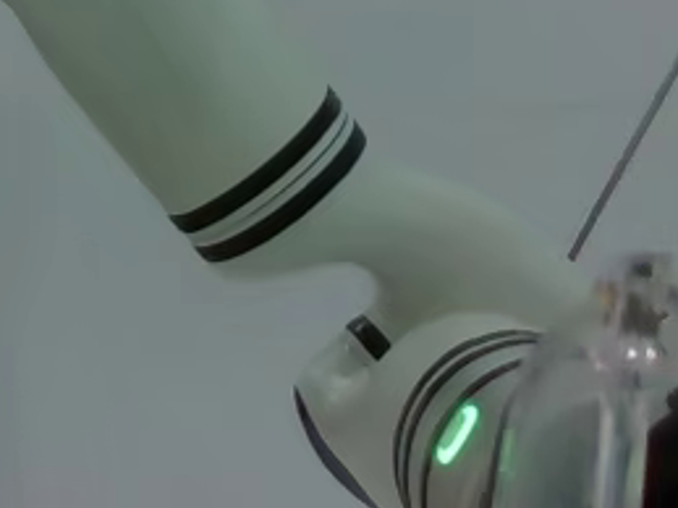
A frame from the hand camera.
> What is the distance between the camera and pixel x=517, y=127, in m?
approximately 0.790 m
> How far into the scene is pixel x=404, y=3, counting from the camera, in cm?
approximately 78.5 cm
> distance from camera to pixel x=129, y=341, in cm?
approximately 81.2 cm
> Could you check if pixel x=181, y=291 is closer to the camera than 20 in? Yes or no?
no
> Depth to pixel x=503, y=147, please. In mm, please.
approximately 791 mm
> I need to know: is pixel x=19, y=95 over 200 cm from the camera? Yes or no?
no
